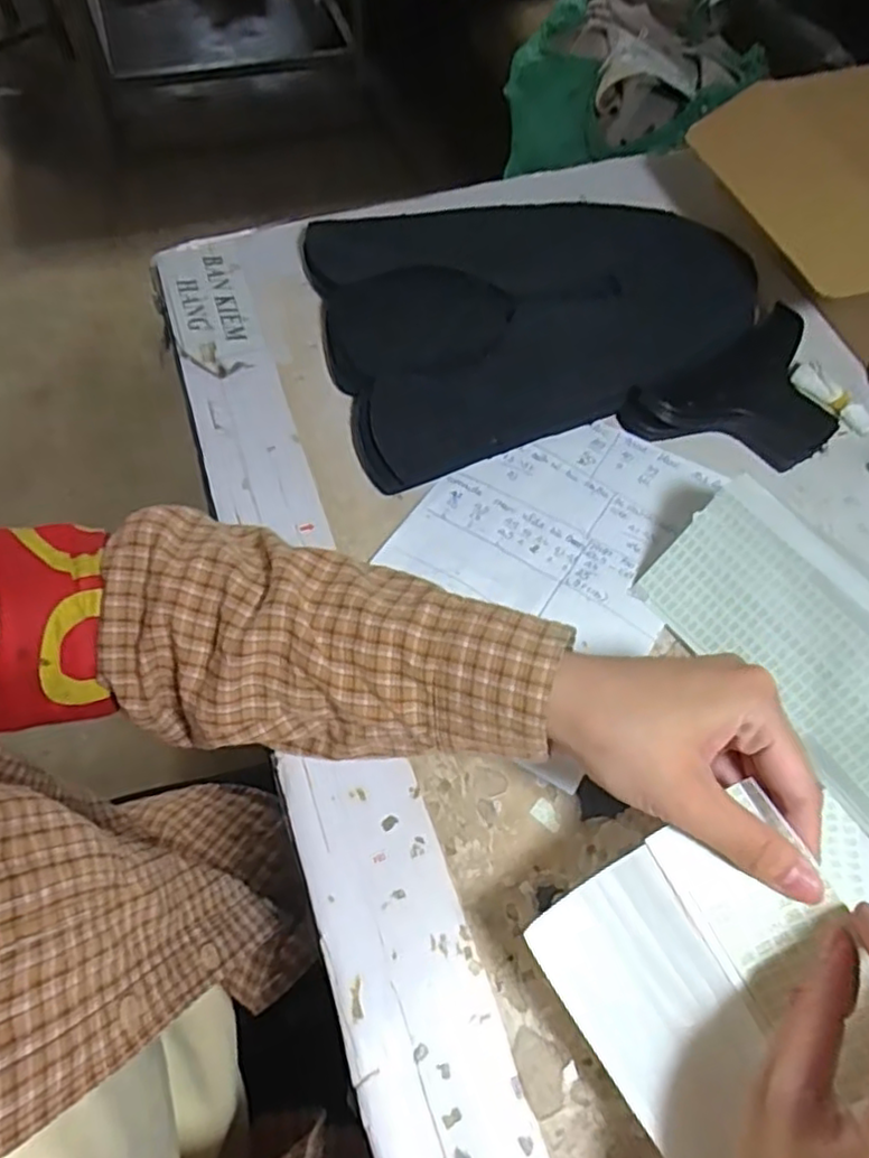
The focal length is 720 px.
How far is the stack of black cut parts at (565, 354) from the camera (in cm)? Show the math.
Opposite edges: (325, 357), (805, 330)
Real size ~ 30.6 cm
Size in pixels = sqrt((805 - 325)**2 + (357 - 330)**2) = 481 px
Distance from the camera = focal length * real size / size in pixels = 720 * 30.6 / 481 = 45.8 cm
